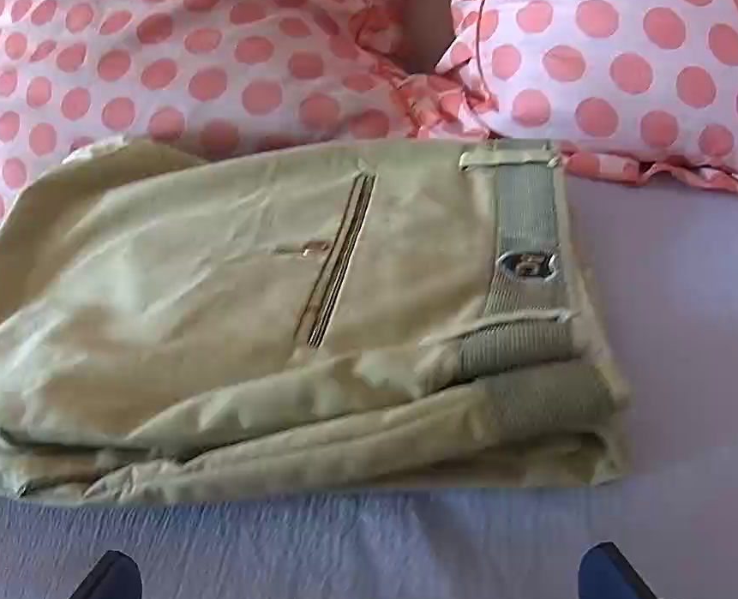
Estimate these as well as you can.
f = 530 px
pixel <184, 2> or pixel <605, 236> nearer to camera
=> The closer one is pixel <605, 236>.
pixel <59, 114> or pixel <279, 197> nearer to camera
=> The closer one is pixel <279, 197>.
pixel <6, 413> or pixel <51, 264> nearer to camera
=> The closer one is pixel <6, 413>.
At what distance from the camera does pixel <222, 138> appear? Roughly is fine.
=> Depth: 0.36 m.
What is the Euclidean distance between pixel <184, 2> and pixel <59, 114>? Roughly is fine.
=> About 0.13 m apart.
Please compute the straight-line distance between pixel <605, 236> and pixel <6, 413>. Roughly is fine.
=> Looks like 0.29 m.
